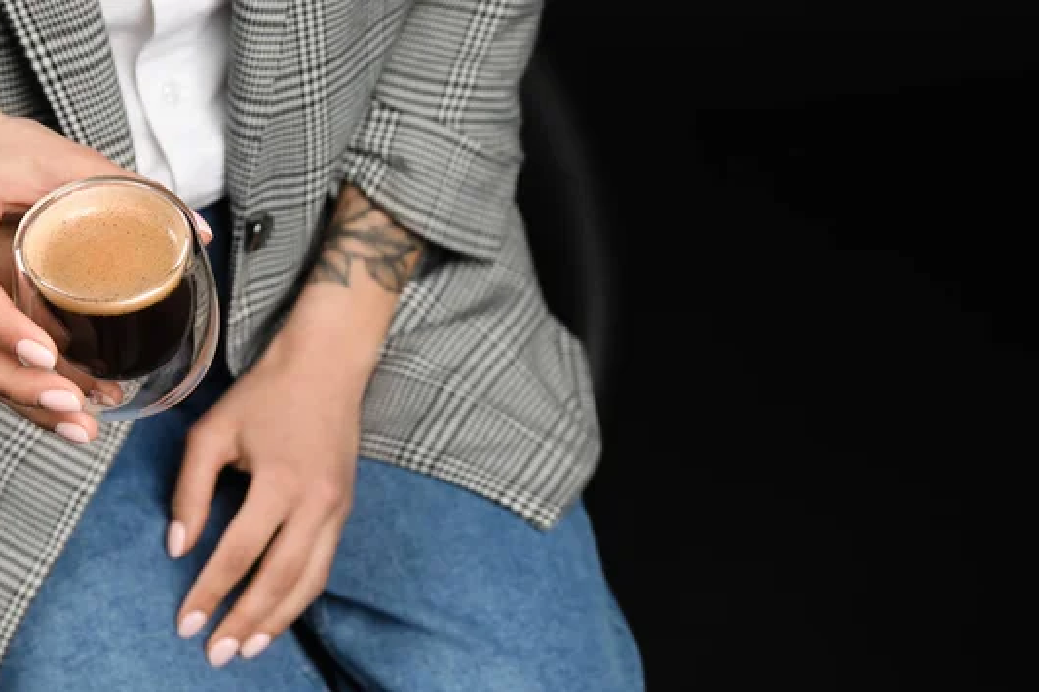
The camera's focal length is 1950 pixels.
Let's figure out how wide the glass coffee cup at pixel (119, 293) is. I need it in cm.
9.0
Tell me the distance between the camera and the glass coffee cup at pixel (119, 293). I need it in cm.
70.7
